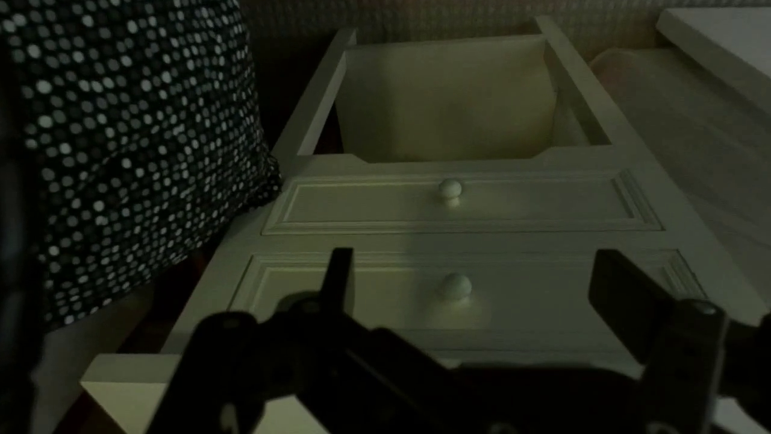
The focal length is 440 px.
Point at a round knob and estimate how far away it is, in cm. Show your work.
Position in the image: (456, 287)
Opposite edges: (440, 286), (471, 286)
Apparent size = 471 − 440 = 31 px
Real size ≈ 2.0 cm
Distance = focal length × real size / apparent size = 440 × 2.0 / 31 = 28.4 cm
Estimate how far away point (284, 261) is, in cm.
32.5
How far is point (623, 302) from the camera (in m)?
0.139
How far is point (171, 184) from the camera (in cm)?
25.2
